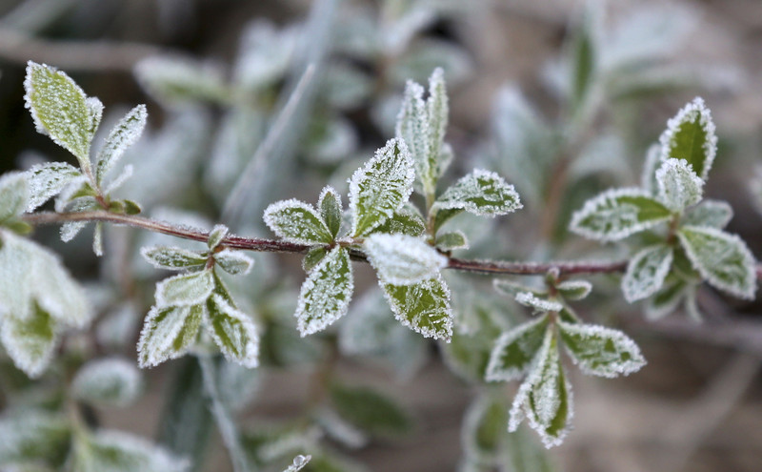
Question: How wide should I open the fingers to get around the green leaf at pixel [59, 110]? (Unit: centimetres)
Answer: 0.9 centimeters

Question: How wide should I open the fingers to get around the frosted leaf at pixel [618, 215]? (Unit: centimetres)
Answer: 0.9 centimeters

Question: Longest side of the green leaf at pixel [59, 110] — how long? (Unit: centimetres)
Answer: 1.8 centimeters

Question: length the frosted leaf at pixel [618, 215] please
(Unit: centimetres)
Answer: 1.8 centimeters

